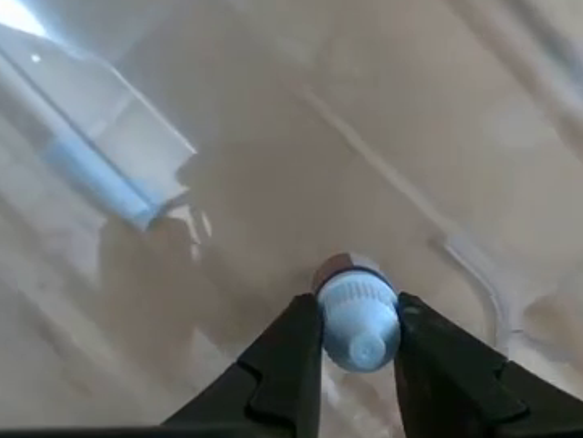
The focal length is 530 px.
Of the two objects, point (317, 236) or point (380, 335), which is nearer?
point (380, 335)

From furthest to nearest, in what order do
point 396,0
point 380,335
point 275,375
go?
point 396,0, point 380,335, point 275,375

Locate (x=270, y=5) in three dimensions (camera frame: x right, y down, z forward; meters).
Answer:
(-0.005, -0.055, 0.135)

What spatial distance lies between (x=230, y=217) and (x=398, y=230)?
0.045 m

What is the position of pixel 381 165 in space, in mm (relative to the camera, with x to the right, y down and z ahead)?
(24, -14, 138)

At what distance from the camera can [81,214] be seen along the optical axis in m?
0.140

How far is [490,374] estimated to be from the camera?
69 mm

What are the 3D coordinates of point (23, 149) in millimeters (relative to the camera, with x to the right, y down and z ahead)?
(-69, -18, 138)

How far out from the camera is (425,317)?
93 mm

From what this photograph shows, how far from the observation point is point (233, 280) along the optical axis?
0.141 metres

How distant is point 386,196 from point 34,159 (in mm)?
93

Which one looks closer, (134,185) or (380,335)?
(380,335)

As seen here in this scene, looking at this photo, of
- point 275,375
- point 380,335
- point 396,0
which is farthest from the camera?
point 396,0

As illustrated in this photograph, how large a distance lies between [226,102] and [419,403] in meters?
0.089

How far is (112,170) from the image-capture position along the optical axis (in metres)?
0.138

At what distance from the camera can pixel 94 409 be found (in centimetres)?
14.4

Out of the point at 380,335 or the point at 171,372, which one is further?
the point at 171,372

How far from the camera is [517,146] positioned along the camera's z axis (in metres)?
0.137

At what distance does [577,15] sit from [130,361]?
0.150m

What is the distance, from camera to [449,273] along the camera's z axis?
14.0 cm

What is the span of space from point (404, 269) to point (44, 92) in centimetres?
10.5

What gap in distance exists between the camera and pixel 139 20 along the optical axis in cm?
13.6
